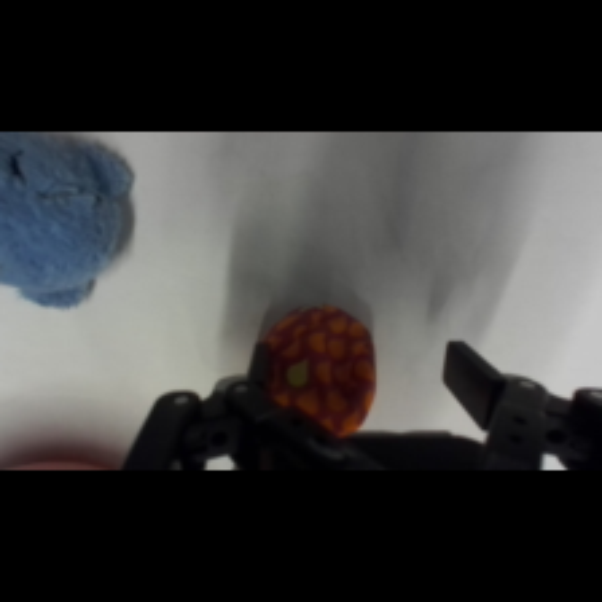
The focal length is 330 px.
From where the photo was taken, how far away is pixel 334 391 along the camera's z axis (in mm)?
136

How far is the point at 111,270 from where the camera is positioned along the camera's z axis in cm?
17.0

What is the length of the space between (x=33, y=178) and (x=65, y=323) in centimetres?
8.5

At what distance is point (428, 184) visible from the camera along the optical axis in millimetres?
166

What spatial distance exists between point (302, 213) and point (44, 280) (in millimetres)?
119

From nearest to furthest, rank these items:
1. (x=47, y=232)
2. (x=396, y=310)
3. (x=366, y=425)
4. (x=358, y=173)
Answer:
(x=47, y=232)
(x=358, y=173)
(x=396, y=310)
(x=366, y=425)

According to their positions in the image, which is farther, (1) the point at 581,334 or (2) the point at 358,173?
(1) the point at 581,334

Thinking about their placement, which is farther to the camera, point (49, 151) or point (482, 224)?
point (482, 224)

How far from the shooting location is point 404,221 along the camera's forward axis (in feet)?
0.56

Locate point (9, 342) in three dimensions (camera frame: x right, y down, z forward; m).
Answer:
(-0.161, 0.021, 0.179)

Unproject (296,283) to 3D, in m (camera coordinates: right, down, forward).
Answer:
(-0.003, -0.012, 0.177)

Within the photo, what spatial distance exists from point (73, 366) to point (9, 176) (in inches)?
4.30

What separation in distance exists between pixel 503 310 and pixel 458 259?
1.70 inches

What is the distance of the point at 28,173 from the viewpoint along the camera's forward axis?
12.1 cm

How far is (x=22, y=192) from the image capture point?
4.70 inches

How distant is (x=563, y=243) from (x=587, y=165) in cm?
4.0

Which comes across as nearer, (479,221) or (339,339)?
(339,339)

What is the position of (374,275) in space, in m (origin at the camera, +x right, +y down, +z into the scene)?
(0.040, -0.016, 0.178)

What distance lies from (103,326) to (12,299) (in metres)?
0.05

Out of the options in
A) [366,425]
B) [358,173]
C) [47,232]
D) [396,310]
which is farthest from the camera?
[366,425]

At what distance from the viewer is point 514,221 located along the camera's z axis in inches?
6.83

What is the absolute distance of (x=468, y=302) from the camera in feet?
0.61

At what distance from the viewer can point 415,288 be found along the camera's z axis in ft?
0.59
